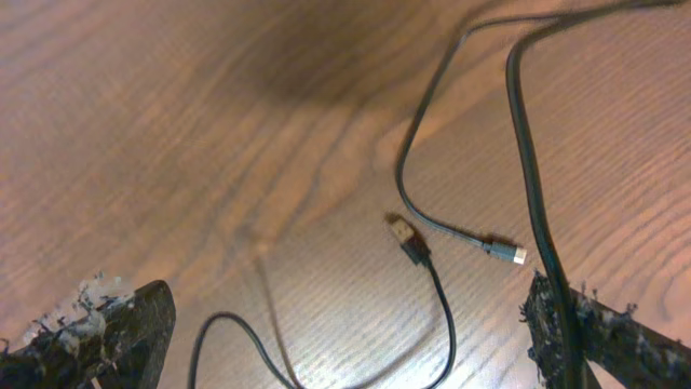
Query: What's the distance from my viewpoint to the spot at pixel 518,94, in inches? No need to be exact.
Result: 9 inches
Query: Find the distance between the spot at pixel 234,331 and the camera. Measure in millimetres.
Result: 234 millimetres
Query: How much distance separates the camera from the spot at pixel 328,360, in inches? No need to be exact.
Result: 9 inches
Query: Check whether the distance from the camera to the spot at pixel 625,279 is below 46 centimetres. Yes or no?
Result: yes
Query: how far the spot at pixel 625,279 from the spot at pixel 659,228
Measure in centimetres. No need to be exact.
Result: 4 centimetres
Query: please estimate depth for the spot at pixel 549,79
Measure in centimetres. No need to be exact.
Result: 22 centimetres
